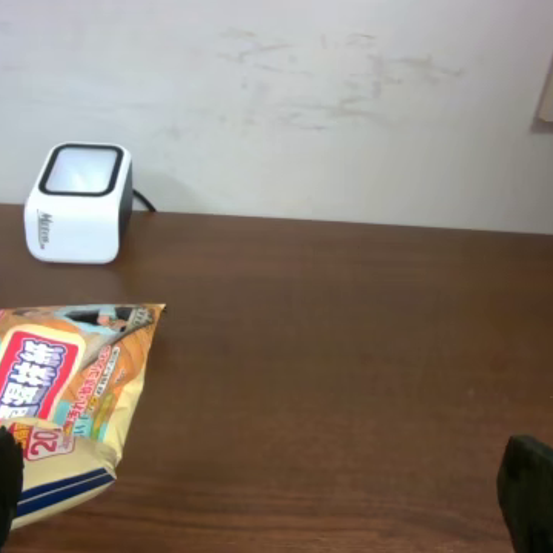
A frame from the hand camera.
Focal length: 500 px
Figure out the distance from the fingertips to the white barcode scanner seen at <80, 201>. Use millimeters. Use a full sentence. The Euclidean distance from the gripper fingertips to the white barcode scanner seen at <80, 201> is 431 mm.
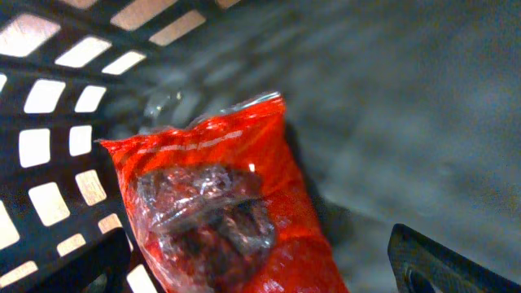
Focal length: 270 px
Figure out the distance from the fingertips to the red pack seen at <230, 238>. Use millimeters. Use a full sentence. The Euclidean distance from the gripper fingertips to the red pack seen at <230, 238> is 43 mm.
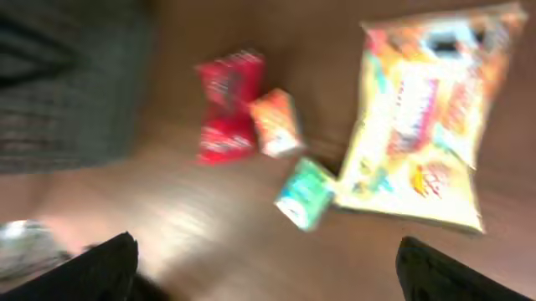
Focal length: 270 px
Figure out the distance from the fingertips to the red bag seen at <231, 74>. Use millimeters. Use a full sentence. The Euclidean distance from the gripper fingertips to the red bag seen at <231, 74> is 340 mm.
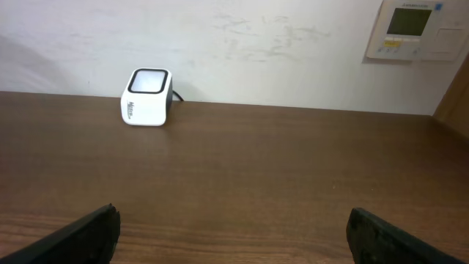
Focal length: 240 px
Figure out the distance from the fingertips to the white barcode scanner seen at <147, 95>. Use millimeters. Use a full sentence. The Euclidean distance from the gripper fingertips to the white barcode scanner seen at <147, 95> is 432 mm.
